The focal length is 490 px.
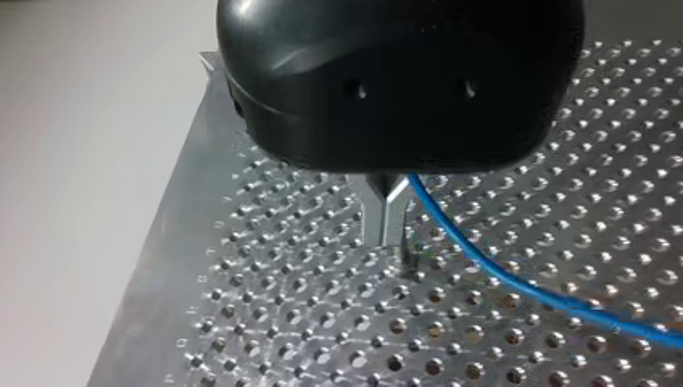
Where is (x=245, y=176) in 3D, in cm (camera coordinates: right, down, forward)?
(-7.1, -2.3, 34.5)

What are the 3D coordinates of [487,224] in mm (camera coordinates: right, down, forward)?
(86, 10, 299)

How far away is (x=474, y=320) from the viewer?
0.873 ft

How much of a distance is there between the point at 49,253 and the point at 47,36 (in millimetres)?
305

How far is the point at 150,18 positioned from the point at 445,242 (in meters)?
0.428

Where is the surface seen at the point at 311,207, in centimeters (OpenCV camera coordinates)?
(-2.3, -0.1, 32.3)

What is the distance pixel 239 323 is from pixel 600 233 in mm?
215

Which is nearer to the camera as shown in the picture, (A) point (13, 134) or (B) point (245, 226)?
(B) point (245, 226)

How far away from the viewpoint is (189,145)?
14.53 inches

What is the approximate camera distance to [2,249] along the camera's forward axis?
376mm

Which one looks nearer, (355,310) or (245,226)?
(355,310)

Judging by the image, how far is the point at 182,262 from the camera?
31.3 cm

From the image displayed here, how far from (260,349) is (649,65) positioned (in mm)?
326

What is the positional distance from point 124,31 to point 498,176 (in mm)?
431

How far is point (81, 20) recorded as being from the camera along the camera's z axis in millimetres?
551

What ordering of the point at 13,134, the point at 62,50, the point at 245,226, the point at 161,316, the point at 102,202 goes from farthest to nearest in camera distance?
the point at 62,50, the point at 13,134, the point at 102,202, the point at 245,226, the point at 161,316

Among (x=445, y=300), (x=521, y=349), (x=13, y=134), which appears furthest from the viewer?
(x=13, y=134)

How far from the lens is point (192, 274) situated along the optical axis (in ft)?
1.008

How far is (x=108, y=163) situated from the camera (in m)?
0.413

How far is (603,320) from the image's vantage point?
25.1 cm

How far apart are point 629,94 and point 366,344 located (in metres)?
0.246

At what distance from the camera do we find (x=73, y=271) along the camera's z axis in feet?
1.159

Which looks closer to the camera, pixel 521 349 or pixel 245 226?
pixel 521 349
